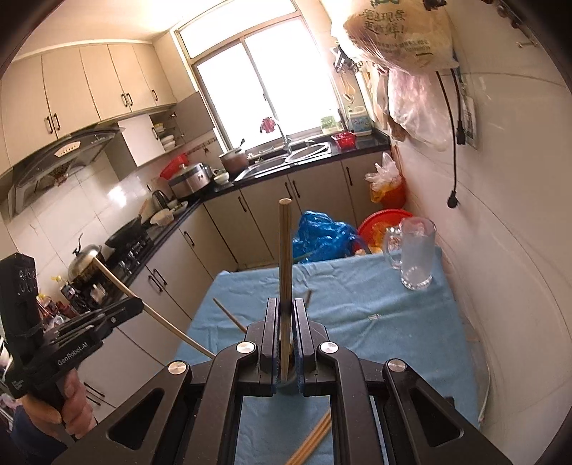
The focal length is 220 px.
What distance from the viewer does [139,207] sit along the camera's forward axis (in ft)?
5.222

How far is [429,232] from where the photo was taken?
0.358m

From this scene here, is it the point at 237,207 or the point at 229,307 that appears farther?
the point at 237,207

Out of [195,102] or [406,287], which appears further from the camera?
[195,102]

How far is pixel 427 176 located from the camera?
68.9cm

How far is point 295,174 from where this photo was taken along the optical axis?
137.9 cm

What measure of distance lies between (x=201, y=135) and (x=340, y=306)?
78.14 inches

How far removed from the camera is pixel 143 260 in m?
1.050

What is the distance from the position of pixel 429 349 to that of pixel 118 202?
6.551 ft

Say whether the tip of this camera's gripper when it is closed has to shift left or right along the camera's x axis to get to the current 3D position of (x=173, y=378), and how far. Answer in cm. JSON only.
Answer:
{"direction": "left", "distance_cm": 4.1}

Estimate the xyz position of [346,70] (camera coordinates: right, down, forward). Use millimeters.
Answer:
(474, -1301, 1174)

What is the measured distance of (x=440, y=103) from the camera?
0.343m

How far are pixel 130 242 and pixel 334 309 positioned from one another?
1334 mm

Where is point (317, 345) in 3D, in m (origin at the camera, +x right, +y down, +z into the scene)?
(0.015, 0.042, 0.088)

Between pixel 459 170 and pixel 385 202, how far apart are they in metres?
0.701

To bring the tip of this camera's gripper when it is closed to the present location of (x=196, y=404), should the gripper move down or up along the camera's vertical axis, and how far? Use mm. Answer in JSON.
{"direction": "down", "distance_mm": 26}

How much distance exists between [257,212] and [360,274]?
1.183 meters

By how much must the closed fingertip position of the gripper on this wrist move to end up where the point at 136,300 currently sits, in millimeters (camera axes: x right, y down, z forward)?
(-145, 16, 49)

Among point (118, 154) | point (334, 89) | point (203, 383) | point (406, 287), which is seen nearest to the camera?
point (203, 383)

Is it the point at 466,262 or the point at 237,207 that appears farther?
the point at 237,207

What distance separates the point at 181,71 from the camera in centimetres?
139.8

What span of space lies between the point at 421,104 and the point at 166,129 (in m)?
2.133

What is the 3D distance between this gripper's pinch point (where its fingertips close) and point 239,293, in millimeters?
542

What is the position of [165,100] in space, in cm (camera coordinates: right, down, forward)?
(-104.9, -132.0, 144.6)

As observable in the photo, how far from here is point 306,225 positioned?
3.319 ft

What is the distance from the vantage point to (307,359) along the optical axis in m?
0.079

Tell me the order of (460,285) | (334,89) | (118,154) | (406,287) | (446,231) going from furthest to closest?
(334,89), (118,154), (446,231), (460,285), (406,287)
